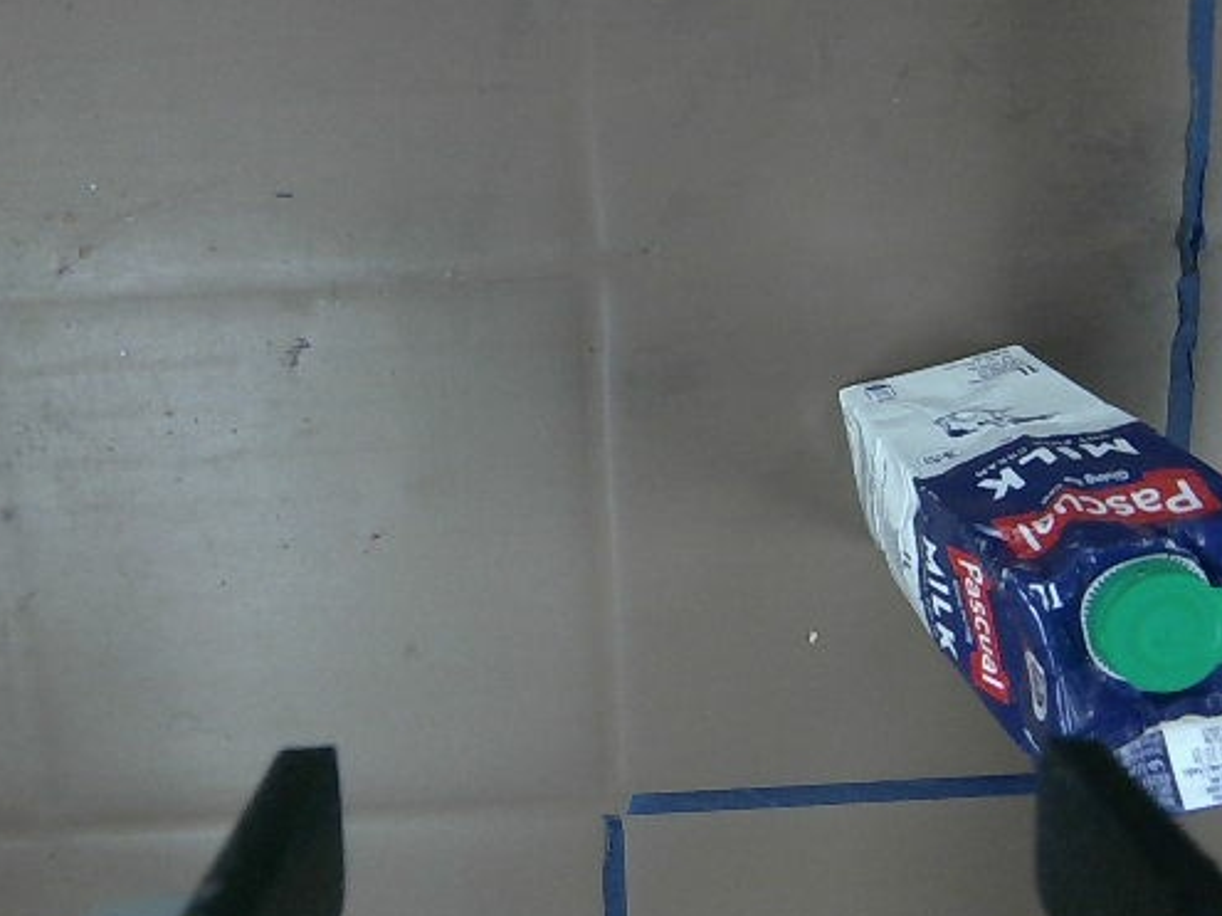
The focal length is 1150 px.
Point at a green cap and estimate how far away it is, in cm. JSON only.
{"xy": [1161, 628], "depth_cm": 27.7}
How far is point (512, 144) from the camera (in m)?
0.44
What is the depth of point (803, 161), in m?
0.45
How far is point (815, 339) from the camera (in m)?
0.46
